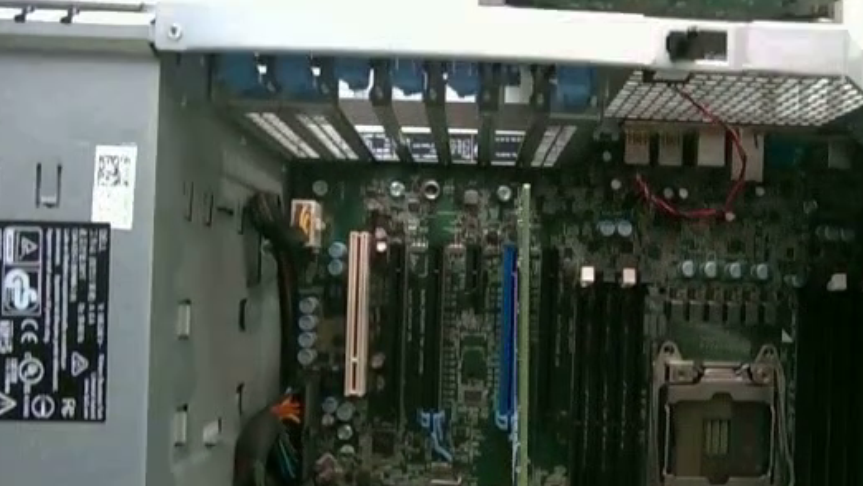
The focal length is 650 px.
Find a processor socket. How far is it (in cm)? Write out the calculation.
Location: (719, 443)
Edges: (652, 433), (785, 437)
Size in the image = √((785 - 652)² + (437 - 433)²) = 133 px
True size ≈ 7.5 cm
Distance = focal length · true size / size in the image = 650 · 7.5 / 133 = 36.7 cm
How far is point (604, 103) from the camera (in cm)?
25.0
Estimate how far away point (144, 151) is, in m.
0.208
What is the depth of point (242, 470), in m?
0.283
